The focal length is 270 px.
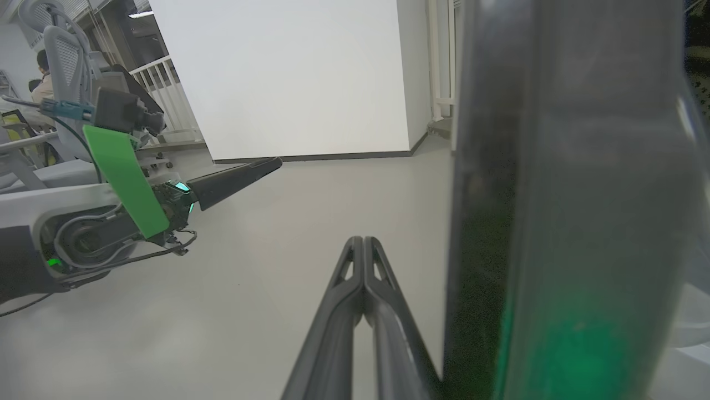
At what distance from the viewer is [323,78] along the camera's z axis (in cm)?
127.5

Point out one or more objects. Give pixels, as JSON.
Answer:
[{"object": "door", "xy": [554, 194]}, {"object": "seated person", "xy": [42, 83]}]
